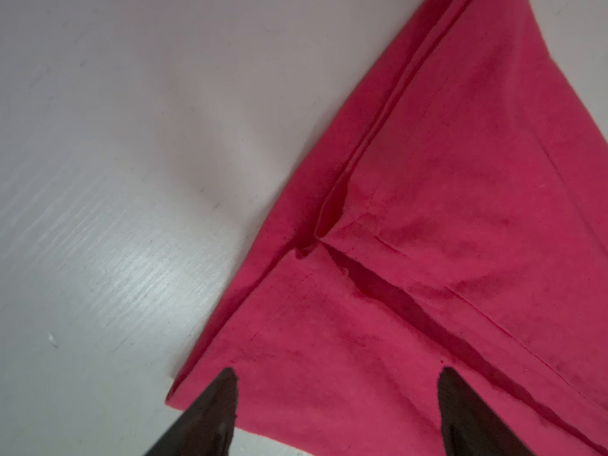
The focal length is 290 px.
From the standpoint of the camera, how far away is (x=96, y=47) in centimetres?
11.5

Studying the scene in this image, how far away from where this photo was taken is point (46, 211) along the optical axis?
127 mm

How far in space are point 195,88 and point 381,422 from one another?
0.19 m

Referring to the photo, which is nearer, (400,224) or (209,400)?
(209,400)

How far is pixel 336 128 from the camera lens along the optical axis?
0.13 meters

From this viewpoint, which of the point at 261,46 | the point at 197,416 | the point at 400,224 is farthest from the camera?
the point at 400,224

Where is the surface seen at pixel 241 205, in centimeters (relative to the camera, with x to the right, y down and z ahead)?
(-2.8, -1.0, 13.7)

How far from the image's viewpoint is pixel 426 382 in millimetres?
175

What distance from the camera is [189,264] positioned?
0.461ft

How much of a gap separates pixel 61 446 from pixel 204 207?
13.0cm

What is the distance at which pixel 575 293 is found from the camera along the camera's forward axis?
6.74 inches

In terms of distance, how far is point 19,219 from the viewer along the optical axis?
0.13 metres

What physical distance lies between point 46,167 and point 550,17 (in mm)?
235

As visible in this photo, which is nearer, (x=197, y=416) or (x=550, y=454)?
(x=197, y=416)

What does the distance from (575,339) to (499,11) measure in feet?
0.66

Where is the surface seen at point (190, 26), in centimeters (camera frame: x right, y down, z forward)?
(-4.3, -7.3, 11.6)

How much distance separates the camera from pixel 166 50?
11.8 cm

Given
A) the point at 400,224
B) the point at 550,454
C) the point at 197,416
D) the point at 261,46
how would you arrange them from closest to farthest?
the point at 197,416 < the point at 261,46 < the point at 400,224 < the point at 550,454

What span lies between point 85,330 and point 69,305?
1.3 centimetres

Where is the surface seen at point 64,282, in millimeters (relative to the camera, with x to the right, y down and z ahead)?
(-100, 21, 135)

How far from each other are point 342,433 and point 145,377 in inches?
4.38

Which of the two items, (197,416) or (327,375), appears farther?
(327,375)

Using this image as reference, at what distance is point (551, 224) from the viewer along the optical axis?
0.15m
